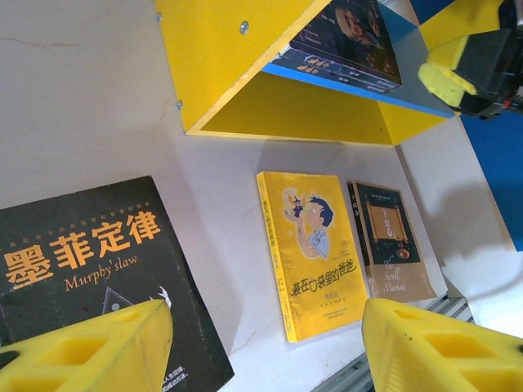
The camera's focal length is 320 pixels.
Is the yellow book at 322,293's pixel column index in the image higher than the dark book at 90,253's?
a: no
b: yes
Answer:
b
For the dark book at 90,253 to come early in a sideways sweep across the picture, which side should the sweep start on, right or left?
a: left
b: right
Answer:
a
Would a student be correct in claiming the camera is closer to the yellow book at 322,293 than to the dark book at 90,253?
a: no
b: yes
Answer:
a
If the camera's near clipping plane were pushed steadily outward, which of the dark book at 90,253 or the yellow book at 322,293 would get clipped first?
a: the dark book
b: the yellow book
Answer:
a
